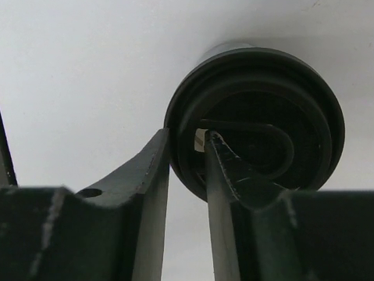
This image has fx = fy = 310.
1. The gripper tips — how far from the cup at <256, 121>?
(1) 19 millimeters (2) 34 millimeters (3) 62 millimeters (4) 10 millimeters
2
